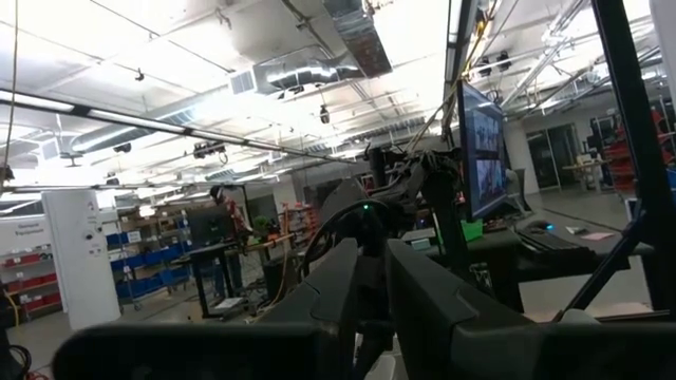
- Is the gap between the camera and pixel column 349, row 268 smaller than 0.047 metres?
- nope
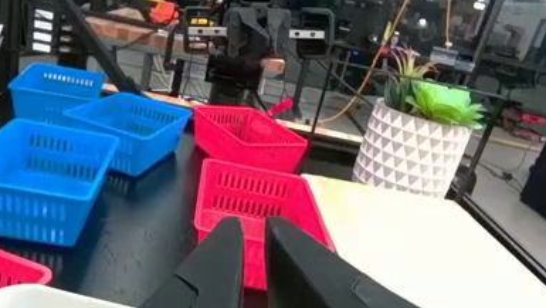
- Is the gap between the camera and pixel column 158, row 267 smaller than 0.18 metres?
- nope
